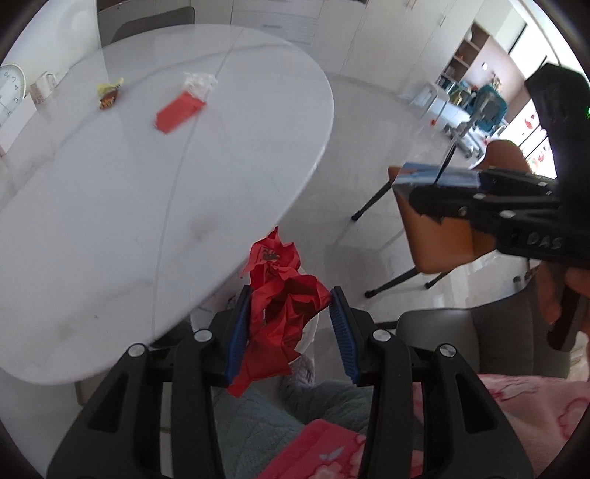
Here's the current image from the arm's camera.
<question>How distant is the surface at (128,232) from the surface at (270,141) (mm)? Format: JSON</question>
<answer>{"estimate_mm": 213}</answer>
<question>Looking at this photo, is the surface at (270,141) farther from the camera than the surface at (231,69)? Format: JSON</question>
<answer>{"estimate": false}</answer>
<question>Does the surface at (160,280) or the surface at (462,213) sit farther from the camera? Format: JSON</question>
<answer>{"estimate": "surface at (160,280)"}</answer>
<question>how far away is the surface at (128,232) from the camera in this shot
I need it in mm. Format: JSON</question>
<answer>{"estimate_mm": 201}</answer>
